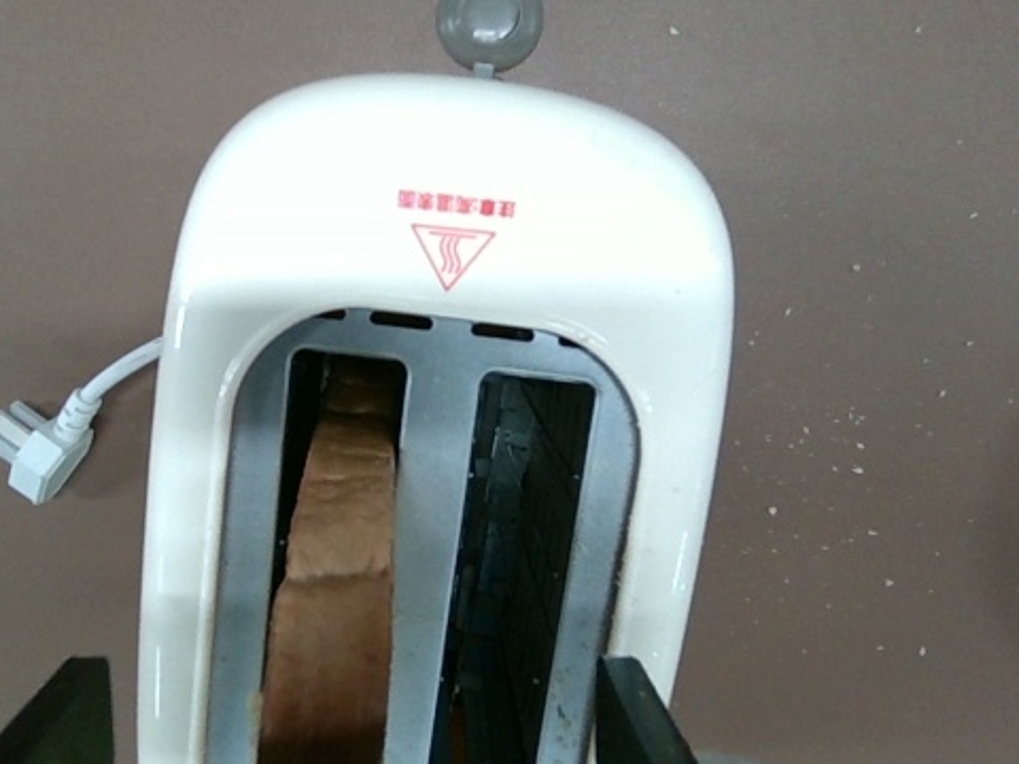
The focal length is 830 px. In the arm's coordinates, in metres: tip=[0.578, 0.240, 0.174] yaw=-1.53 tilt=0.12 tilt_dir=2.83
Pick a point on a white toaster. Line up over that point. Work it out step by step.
White toaster: pixel (444, 291)
Where the gripper would land: (356, 674)
Offset right in the image ~ 0.018 m
Offset up in the image ~ 0.074 m
Image right, in the arm's axes = (cos(yaw), sin(yaw)) = (cos(-1.53), sin(-1.53)) = (0.041, -0.999)
Image up, in the arm's axes = (-sin(yaw), cos(yaw)) = (0.999, 0.041)
Move = offset right * image right + offset up * image up = 0.018 * (0.041, -0.999) + 0.074 * (0.999, 0.041) = (0.075, -0.015) m
Target = tip + move = (0.578, 0.240) + (0.075, -0.015) = (0.653, 0.225) m
Distance to move = sqrt(0.075**2 + (-0.015)**2) = 0.076 m
Lined up before the move (within 0.02 m)? 0.076 >= 0.02, so no
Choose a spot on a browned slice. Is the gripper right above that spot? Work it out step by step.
Browned slice: pixel (327, 633)
Where the gripper would land: (356, 674)
Offset right in the image ~ -0.001 m
Offset up in the image ~ 0.026 m
Image right, in the arm's axes = (cos(yaw), sin(yaw)) = (cos(-1.53), sin(-1.53)) = (0.041, -0.999)
Image up, in the arm's axes = (-sin(yaw), cos(yaw)) = (0.999, 0.041)
Move = offset right * image right + offset up * image up = -0.001 * (0.041, -0.999) + 0.026 * (0.999, 0.041) = (0.026, 0.002) m
Target = tip + move = (0.578, 0.240) + (0.026, 0.002) = (0.604, 0.242) m
Distance to move = sqrt(0.026**2 + 0.002**2) = 0.026 m
Lined up (within 0.02 m)? 0.026 >= 0.02, so no
